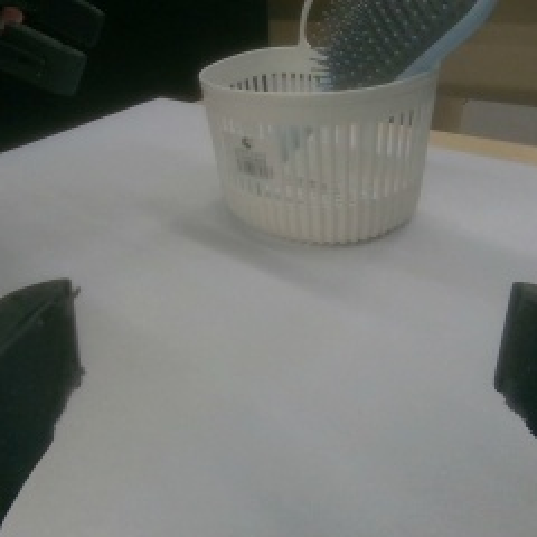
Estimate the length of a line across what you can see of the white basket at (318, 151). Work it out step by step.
Physical size ≈ 14.1 cm
Edges: (206, 105), (425, 139)
Apparent size = √((425 - 206)² + (139 - 105)²) = 222 px
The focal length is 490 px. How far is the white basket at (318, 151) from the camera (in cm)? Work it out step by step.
Distance from the camera = focal length · physical size / apparent size = 490 · 14.1 / 222 = 31.1 cm
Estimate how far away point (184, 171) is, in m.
0.451
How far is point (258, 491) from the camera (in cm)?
18.7
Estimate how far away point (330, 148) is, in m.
0.286
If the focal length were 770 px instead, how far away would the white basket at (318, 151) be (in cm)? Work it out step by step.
Distance from the camera = focal length · physical size / apparent size = 770 · 14.1 / 222 = 48.9 cm
